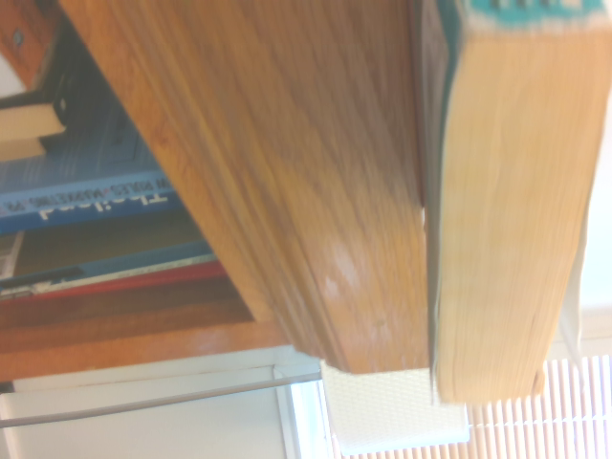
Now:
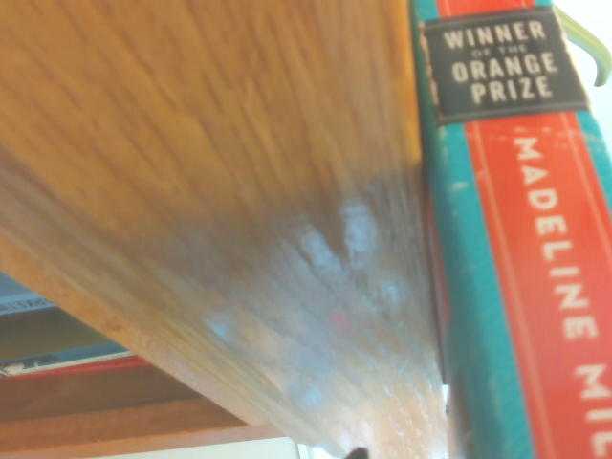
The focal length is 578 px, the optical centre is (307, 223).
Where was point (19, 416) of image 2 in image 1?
[45, 323]
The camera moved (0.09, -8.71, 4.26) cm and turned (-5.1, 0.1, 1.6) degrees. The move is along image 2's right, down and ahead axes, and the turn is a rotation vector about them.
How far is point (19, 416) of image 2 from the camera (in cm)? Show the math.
Same point in image 1: (45, 323)
Lens distortion: small
Without the rotation = (45, 323) rotated by (5.1, -0.1, -1.6) degrees = (49, 278)
Parallax in y = 278 - 416 = -138 px
Pixels from centre = 278 - 223 = 55 px
Depth = (focal length * move down - pixels from centre * move ahead) / parallax = (578 * (-8.71) - 55 * 4.26) / (-138) = (-5034.38 - 234.3) / (-138) = -5268.68 / (-138) = 38.2 cm
